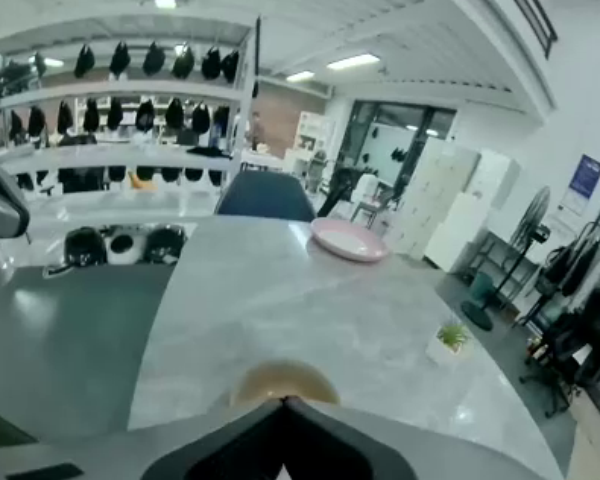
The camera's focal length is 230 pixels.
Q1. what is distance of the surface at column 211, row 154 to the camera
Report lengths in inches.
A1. about 59.6 inches

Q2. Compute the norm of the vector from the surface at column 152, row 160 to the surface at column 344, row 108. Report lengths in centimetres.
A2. about 606.6 centimetres

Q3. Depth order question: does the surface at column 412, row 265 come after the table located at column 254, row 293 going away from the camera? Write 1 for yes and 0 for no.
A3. 1

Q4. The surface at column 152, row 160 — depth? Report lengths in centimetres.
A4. about 126.6 centimetres

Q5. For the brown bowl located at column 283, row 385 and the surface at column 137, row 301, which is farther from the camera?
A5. the surface at column 137, row 301

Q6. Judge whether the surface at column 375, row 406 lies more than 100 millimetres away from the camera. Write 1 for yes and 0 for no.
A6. 1

